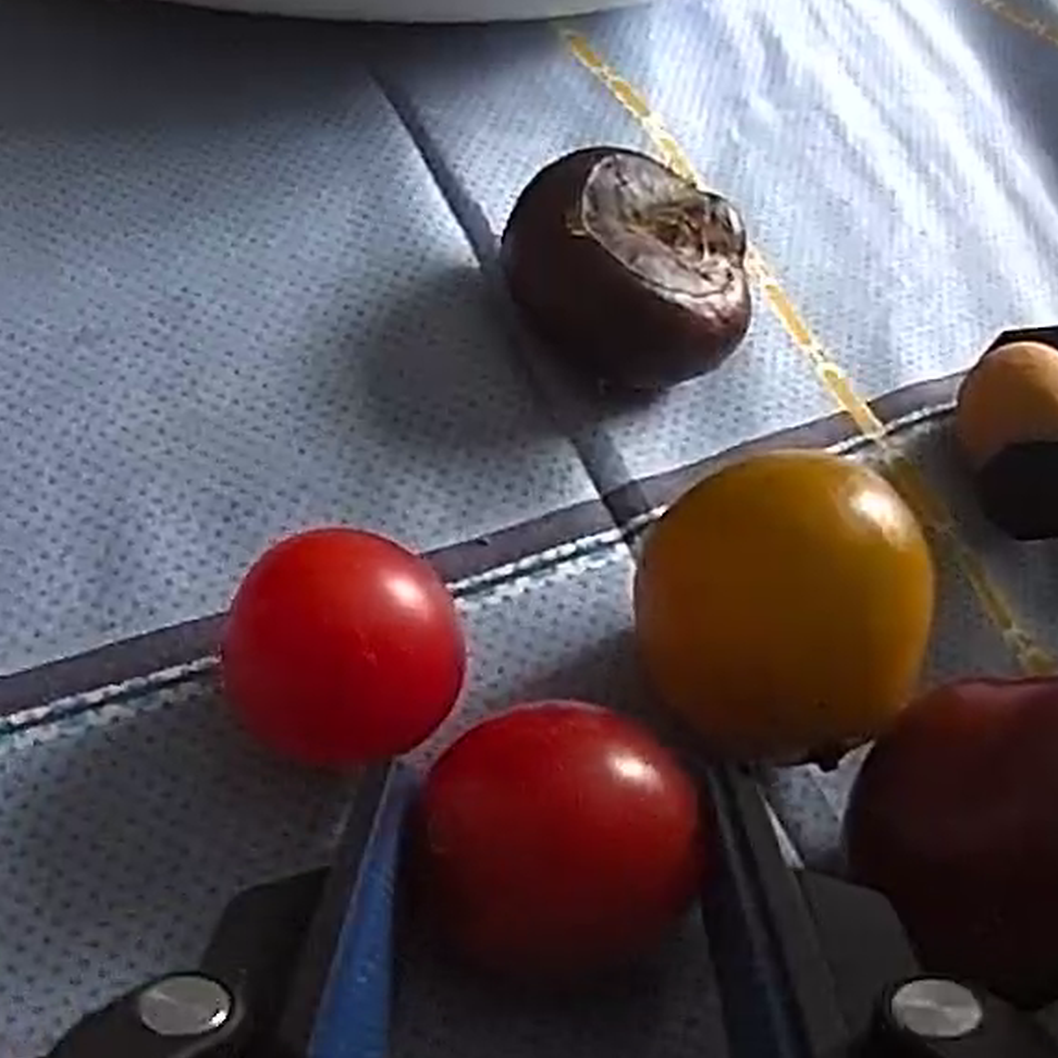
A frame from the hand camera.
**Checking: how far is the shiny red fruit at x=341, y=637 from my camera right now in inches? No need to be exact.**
The shiny red fruit at x=341, y=637 has a depth from the camera of 5 inches.

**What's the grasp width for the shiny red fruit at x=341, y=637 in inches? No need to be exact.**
Measured across, the shiny red fruit at x=341, y=637 comes to 1 inch.

